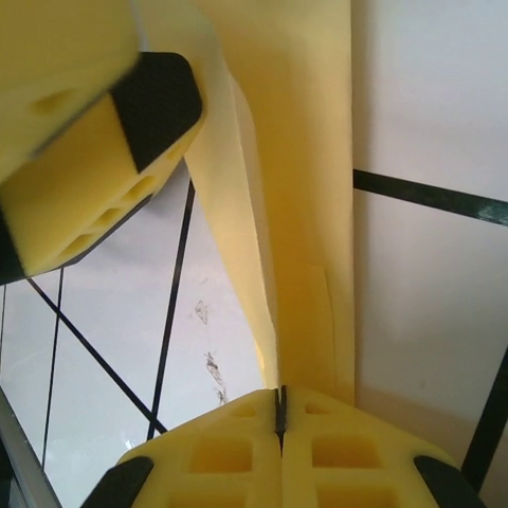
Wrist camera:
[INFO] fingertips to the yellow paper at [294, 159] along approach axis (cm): 2.9
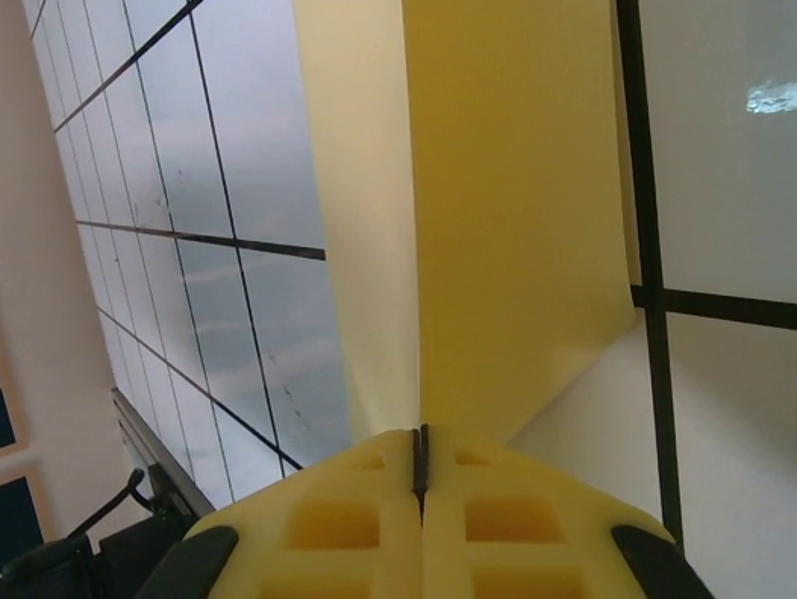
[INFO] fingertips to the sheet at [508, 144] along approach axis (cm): 1.8
